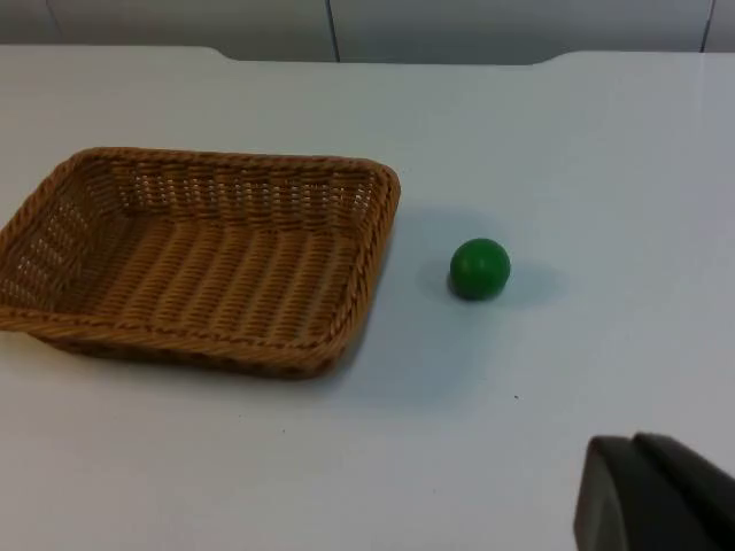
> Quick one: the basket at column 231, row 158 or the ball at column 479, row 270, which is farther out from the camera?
basket
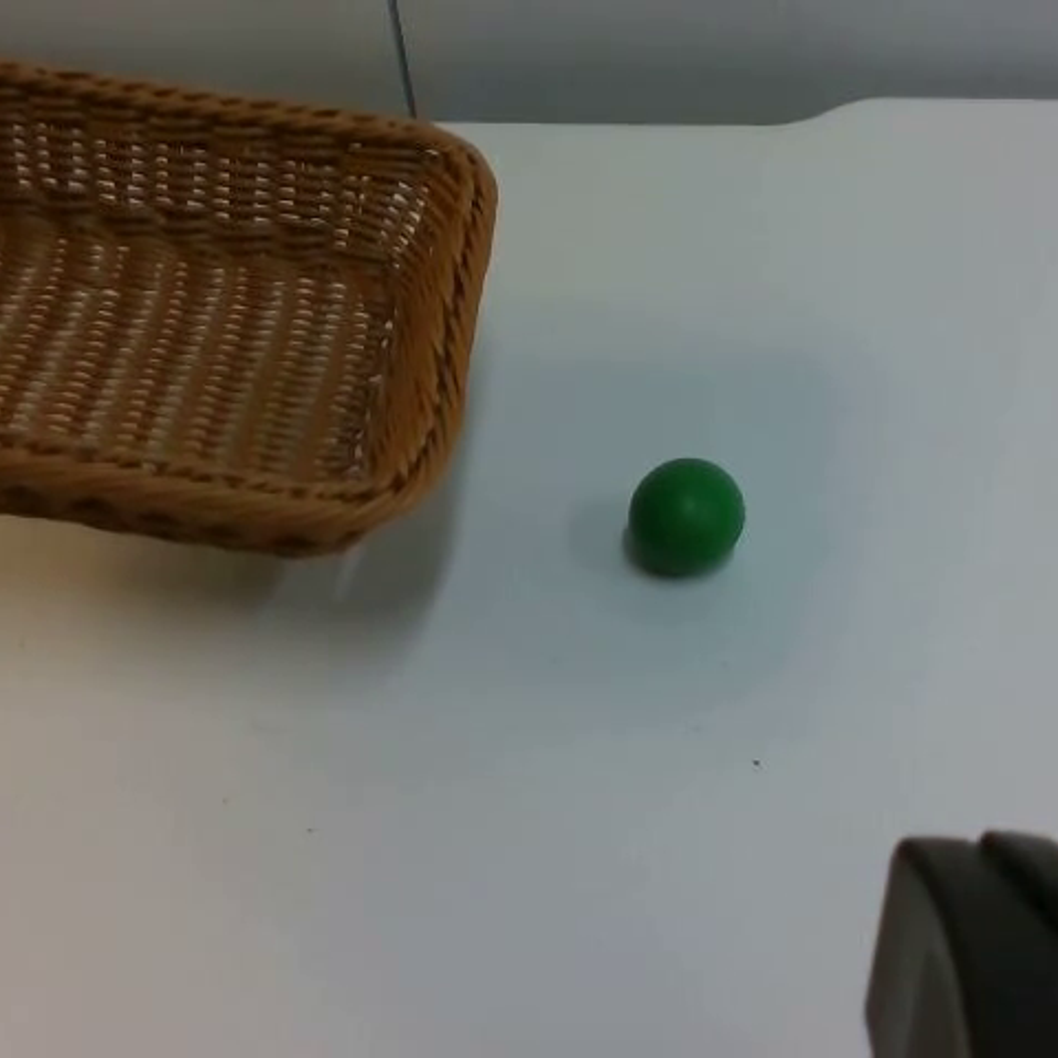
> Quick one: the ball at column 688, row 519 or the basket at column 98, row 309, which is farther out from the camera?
basket
